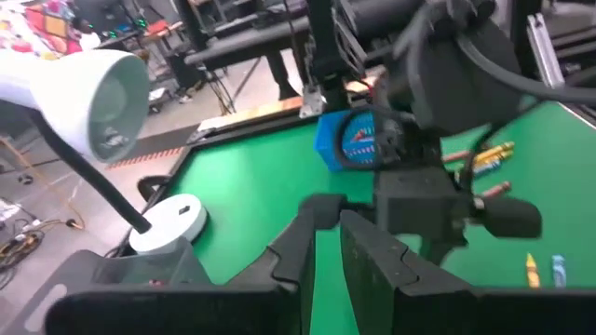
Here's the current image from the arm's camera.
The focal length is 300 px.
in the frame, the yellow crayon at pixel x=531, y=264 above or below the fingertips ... Below.
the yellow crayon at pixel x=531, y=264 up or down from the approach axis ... Down.
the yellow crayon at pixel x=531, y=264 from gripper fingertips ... 11.2 inches.
